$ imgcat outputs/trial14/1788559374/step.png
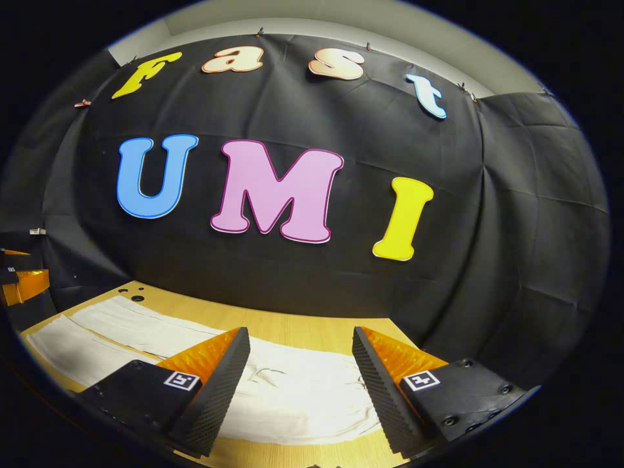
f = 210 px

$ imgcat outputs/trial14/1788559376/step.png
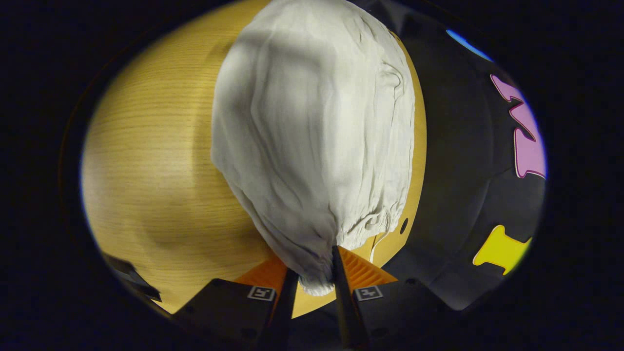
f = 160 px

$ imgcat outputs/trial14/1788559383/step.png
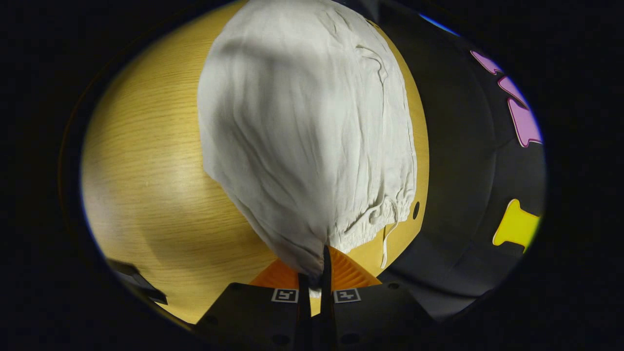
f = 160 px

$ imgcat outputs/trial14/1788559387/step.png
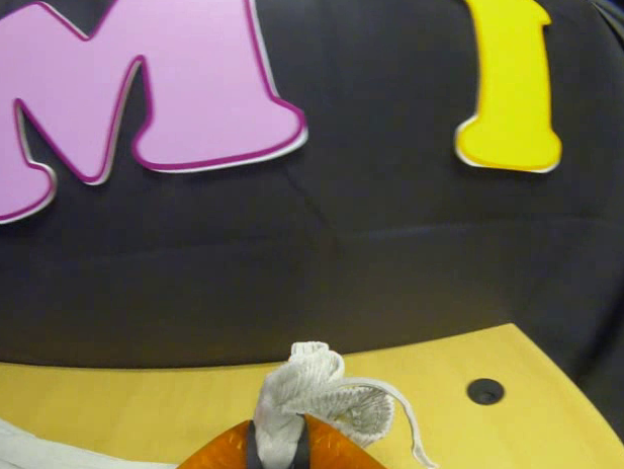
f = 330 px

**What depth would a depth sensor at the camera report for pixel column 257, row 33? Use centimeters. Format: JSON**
{"estimate_cm": 24.1}

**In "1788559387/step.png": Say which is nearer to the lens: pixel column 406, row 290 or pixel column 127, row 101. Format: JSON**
{"estimate": "pixel column 127, row 101"}

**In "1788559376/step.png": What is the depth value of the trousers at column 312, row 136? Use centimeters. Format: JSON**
{"estimate_cm": 11.6}

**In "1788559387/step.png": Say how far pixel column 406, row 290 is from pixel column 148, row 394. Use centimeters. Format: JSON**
{"estimate_cm": 40.4}

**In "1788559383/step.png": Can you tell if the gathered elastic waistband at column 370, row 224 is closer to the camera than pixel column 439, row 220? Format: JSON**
{"estimate": true}

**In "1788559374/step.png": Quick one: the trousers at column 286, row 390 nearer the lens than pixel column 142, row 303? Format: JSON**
{"estimate": true}

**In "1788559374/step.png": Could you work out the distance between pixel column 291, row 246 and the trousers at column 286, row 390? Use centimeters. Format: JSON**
{"estimate_cm": 42.4}

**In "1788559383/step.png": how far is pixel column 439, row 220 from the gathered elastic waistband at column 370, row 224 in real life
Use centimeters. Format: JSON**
{"estimate_cm": 40.1}

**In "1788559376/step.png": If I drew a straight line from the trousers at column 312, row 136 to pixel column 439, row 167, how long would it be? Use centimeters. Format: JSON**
{"estimate_cm": 47.5}

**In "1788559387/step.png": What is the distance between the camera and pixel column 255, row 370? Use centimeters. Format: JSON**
{"estimate_cm": 42.6}

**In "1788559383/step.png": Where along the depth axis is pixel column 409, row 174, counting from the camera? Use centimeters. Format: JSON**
{"estimate_cm": 22.0}

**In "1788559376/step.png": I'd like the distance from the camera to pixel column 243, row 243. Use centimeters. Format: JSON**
{"estimate_cm": 10.2}

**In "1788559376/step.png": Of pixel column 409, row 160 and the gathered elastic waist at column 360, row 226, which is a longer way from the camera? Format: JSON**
{"estimate": "pixel column 409, row 160"}

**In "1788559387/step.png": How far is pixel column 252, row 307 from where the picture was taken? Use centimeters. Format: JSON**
{"estimate_cm": 37.8}

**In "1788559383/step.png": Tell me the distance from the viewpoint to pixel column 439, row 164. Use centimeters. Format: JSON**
{"estimate_cm": 37.7}

